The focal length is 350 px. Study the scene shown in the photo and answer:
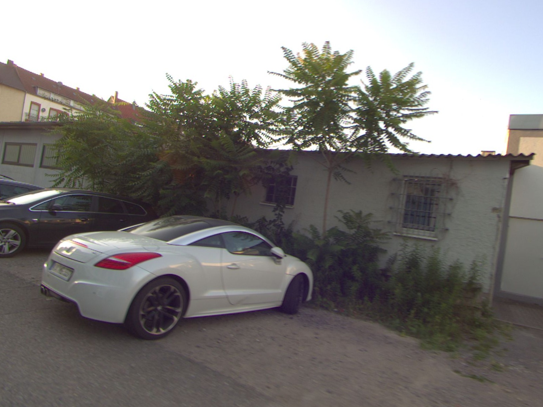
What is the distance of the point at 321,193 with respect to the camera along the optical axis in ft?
27.9

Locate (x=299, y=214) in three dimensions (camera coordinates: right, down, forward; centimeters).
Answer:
(71, 27, 877)

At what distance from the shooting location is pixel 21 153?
1703 cm

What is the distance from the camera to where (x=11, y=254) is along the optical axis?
23.2ft

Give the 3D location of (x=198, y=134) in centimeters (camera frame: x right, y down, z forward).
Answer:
(-187, -170, 917)

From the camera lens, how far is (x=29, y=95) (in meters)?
59.3

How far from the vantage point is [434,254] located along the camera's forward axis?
22.5 ft

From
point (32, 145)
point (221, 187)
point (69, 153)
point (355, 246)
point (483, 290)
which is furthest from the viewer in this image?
point (32, 145)

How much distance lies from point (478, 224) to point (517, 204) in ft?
12.5

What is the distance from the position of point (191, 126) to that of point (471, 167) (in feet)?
21.3

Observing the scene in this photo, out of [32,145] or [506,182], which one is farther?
[32,145]

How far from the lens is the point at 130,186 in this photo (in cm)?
1105

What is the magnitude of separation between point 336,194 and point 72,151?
26.7 feet

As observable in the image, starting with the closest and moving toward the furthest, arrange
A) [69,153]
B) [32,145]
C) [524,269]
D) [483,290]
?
[483,290] → [524,269] → [69,153] → [32,145]

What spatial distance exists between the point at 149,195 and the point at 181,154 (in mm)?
1514

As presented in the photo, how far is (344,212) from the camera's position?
8115 mm

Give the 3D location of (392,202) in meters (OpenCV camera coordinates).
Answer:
(2.68, -0.01, 7.51)

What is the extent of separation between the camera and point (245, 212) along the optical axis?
966cm

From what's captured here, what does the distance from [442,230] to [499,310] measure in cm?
193

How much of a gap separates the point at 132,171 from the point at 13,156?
1015cm

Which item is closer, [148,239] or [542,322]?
[148,239]

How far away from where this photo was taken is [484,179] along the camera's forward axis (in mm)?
6605

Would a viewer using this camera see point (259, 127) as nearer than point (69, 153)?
Yes
